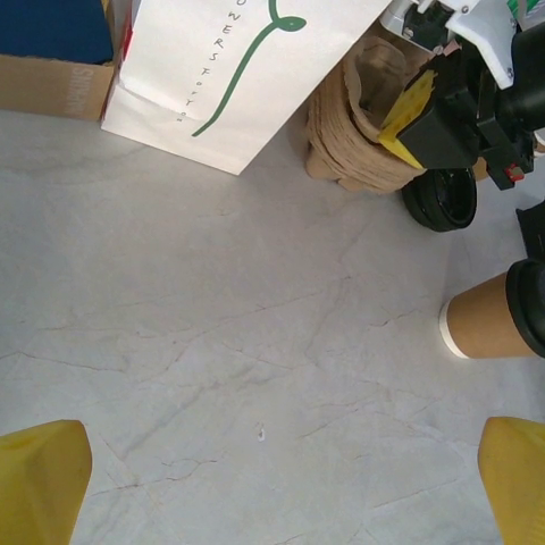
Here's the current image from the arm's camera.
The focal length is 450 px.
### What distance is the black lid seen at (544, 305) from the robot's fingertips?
around 34.2 centimeters

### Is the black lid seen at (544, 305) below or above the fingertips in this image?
above

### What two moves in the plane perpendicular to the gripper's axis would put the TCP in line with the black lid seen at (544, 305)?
right: 21.5 centimeters, down: 10.9 centimeters

